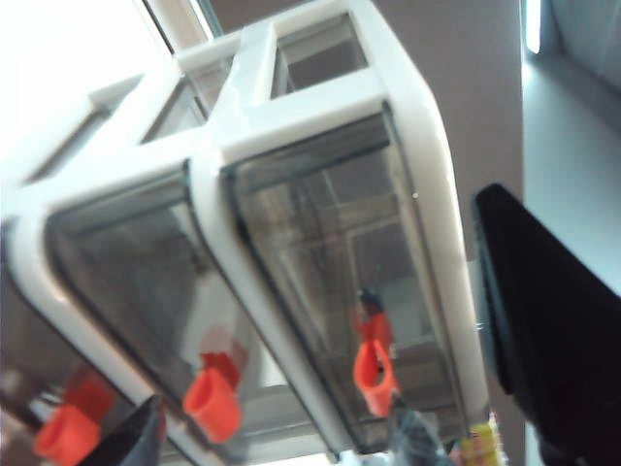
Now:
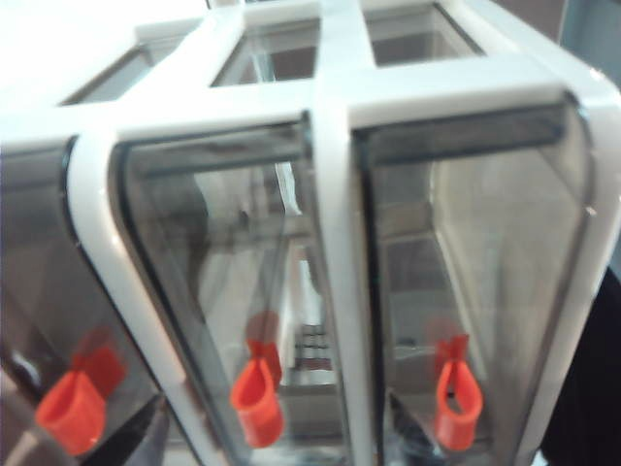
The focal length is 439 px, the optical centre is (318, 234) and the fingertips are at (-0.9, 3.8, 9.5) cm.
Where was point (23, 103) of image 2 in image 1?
out of view
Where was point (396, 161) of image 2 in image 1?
[261, 187]
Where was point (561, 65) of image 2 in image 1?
[395, 75]
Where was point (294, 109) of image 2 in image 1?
[180, 159]
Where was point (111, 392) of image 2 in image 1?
[102, 418]
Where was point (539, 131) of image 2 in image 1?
[375, 136]
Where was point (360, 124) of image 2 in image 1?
[227, 162]
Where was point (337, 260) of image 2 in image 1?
[234, 275]
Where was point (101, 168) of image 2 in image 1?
[35, 239]
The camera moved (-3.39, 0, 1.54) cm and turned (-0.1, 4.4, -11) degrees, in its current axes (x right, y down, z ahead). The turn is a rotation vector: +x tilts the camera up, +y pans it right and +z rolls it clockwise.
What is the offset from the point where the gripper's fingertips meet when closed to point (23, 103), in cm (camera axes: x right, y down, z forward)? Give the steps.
Match in image 1: out of view, so can't triangulate
Depth ≈ 13.2 cm
Right of the camera = (x − centre x) × depth ÷ focal length = (23 − 318) × 13.2 ÷ 439 = -8.9 cm
Down from the camera = (y − centre y) × depth ÷ focal length = (103 − 234) × 13.2 ÷ 439 = -3.9 cm
From the fingertips = (right, down, depth) − fingertips = (-8.9, -3.9, 13.2) − (-0.9, 3.8, 9.5) = (-8.0, -7.7, 3.7) cm
Between the fingers? no
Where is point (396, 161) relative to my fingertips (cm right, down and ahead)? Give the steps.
Match in image 1: (261, 187)
Lens distortion: small
Without the rotation = (261, 187) rotated by (0.1, -4.4, 11) degrees = (237, 172)
Parallax in x = 237 − 396 = -159 px
Pixels from centre = 237 − 318 = -81 px
Depth = (focal length × move right − pixels from centre × move ahead) ÷ parallax = (439 × (-3.39) − (-81) × 1.54) ÷ (-159) = (-1488.21 − (-124.74)) ÷ (-159) = -1363.47 ÷ (-159) = 8.6 cm
Right of the camera = (x − centre x) × depth ÷ focal length = (396 − 318) × 8.6 ÷ 439 = 1.5 cm
Down from the camera = (y − centre y) × depth ÷ focal length = (161 − 234) × 8.6 ÷ 439 = -1.4 cm
From the fingertips = (right, down, depth) − fingertips = (1.5, -1.4, 8.6) − (-0.9, 3.8, 9.5) = (2.4, -5.2, -0.9) cm
Between the fingers? no
